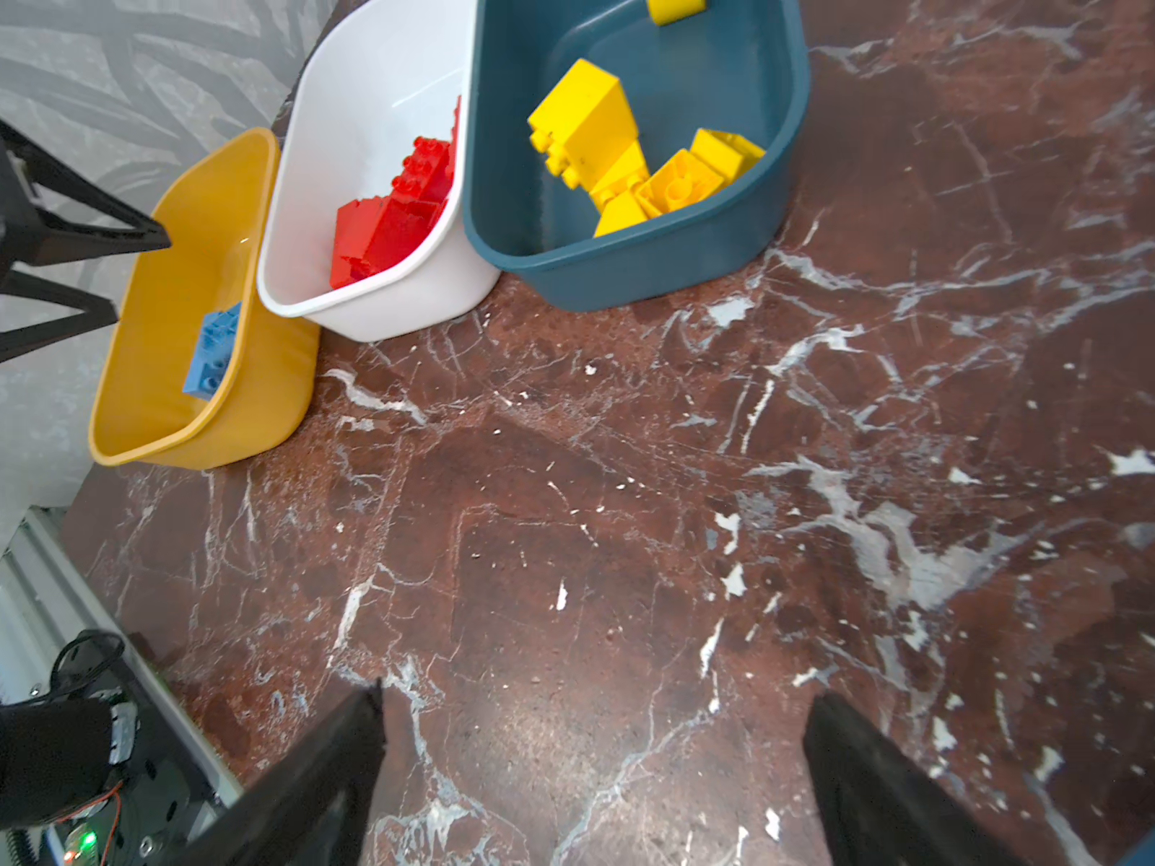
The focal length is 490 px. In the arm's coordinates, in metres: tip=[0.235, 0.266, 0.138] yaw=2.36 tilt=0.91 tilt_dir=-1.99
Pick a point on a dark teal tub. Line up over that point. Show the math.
Dark teal tub: at (714, 70)
Going straight down, the gripper lands at: (712, 670)
Offset right in the image ≈ 0.034 m
Offset up in the image ≈ 0.305 m
Image right, in the arm's axes = (cos(yaw), sin(yaw)) = (cos(2.36), sin(2.36)) = (-0.710, 0.704)
Image up, in the arm's axes = (-sin(yaw), cos(yaw)) = (-0.704, -0.710)
Move = offset right × image right + offset up × image up = 0.034 × (-0.710, 0.704) + 0.305 × (-0.704, -0.710) = (-0.239, -0.193) m
Goal = tip + move = (0.235, 0.266) + (-0.239, -0.193) = (-0.004, 0.073) m
Length of the move = √((-0.239)² + (-0.193)²) = 0.307 m
Already lined up (within 0.02 m)? 0.307 ≥ 0.02, so no
